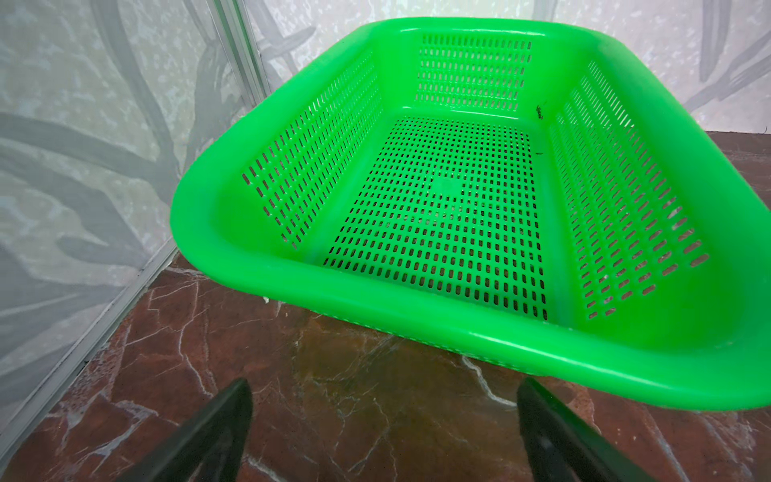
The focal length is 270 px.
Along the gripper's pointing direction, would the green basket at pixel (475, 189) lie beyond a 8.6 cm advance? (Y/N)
Y
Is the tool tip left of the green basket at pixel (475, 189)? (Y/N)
Y
